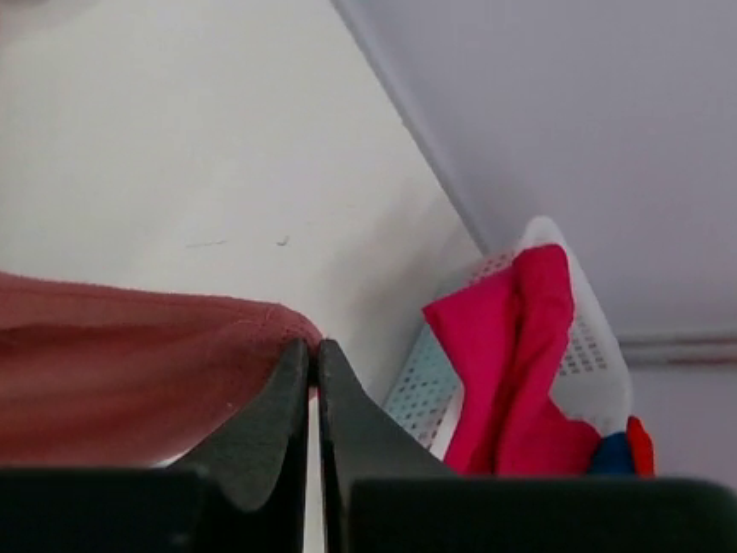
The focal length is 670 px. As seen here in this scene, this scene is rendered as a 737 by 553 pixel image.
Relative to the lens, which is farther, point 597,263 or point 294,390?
point 597,263

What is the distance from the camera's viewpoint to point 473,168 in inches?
26.76

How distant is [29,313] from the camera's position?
201 mm

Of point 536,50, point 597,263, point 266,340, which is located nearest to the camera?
point 266,340

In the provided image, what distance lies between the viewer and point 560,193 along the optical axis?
25.88 inches

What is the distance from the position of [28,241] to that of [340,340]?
0.833ft

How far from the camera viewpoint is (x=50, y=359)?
20.6 cm

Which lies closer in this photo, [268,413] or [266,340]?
[268,413]

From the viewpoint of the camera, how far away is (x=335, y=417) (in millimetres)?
97

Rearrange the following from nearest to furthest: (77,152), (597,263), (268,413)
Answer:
(268,413)
(77,152)
(597,263)

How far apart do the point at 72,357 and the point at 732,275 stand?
24.23 inches

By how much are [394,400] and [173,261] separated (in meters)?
0.220

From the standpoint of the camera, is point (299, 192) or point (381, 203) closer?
point (299, 192)

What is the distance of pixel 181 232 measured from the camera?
0.434 meters

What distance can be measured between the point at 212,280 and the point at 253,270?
0.036 m

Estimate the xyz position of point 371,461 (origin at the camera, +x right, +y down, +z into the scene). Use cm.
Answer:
(0.0, 2.2, 8.1)

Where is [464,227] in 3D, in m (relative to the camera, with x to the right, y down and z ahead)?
(0.097, -0.050, 0.691)

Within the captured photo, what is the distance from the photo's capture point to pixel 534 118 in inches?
24.04

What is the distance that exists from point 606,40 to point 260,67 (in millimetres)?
273

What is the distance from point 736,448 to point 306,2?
54.6cm

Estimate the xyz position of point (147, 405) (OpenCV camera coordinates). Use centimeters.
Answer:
(-6.8, 4.0, 20.2)

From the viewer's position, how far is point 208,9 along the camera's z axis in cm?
47.1

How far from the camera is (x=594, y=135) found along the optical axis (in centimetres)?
59.9
